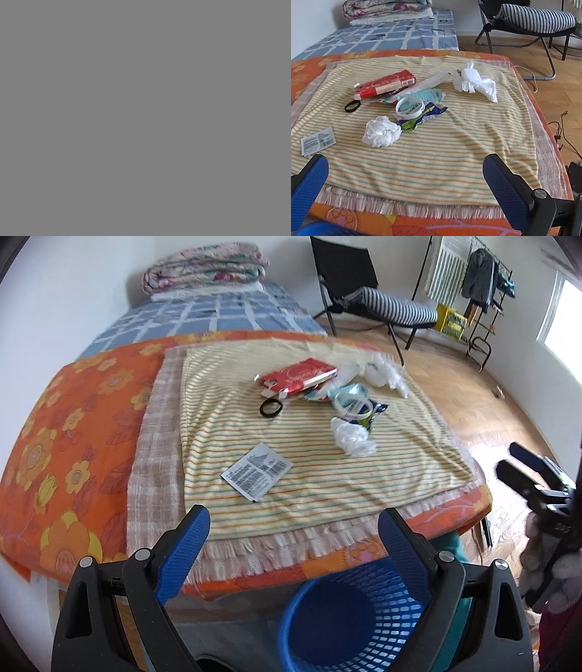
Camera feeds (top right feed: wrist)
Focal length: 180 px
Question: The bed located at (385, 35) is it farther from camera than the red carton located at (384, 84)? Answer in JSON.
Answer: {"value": true}

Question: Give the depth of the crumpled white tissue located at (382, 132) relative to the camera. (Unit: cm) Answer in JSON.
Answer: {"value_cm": 30.7}

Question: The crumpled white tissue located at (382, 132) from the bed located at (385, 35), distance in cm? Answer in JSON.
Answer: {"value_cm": 83.3}

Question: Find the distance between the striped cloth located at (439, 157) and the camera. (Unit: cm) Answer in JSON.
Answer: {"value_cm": 30.6}

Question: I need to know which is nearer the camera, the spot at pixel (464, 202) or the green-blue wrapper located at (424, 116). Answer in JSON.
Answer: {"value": "spot at pixel (464, 202)"}

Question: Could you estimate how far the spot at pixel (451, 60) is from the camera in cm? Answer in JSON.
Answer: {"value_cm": 57.9}

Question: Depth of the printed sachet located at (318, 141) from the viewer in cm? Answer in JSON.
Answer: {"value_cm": 31.5}

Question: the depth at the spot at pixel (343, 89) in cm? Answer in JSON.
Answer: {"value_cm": 45.1}

